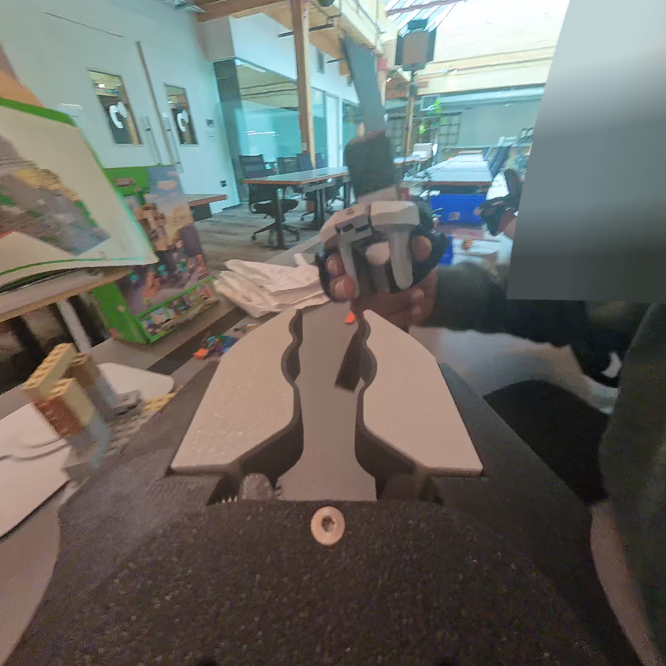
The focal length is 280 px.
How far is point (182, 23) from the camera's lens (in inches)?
170.49

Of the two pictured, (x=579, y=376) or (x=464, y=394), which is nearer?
(x=464, y=394)

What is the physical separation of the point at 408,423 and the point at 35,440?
0.439m

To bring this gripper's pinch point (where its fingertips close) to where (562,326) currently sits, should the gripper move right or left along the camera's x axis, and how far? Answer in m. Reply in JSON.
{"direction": "right", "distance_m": 0.262}

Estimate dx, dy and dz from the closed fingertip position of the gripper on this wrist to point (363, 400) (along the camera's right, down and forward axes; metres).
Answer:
(0.010, 0.029, -0.064)

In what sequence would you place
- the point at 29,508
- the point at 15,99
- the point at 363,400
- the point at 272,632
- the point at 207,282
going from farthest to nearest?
the point at 207,282
the point at 15,99
the point at 29,508
the point at 363,400
the point at 272,632

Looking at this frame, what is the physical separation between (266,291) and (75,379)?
0.407m

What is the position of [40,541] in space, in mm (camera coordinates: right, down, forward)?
(-252, 180, 241)

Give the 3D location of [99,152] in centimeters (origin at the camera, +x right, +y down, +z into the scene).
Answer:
(-313.5, -241.5, 374.4)

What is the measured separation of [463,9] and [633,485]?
7096mm

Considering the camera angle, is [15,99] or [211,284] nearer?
[15,99]

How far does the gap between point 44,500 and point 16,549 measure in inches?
1.55

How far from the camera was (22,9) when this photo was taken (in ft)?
9.518

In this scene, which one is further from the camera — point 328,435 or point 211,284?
point 211,284

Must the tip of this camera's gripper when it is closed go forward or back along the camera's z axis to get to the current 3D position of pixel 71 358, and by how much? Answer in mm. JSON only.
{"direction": "forward", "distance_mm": 55}

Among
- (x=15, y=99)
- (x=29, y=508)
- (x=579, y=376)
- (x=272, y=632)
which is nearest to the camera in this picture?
(x=272, y=632)

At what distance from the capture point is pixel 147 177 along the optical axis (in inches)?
18.13

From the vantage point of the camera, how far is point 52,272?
283 mm

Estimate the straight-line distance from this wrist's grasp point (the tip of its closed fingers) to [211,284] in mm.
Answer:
543

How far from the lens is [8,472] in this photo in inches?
11.46

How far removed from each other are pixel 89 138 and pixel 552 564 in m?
5.443

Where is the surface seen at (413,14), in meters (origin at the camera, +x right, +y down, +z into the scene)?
(1.431, -5.672, 4.979)

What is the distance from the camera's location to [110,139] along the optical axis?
3.818 metres

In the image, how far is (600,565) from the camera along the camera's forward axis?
8.53 inches

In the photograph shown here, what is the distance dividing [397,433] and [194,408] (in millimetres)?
54

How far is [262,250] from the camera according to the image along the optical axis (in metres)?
3.427

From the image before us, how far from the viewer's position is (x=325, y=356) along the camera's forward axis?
17.79 inches
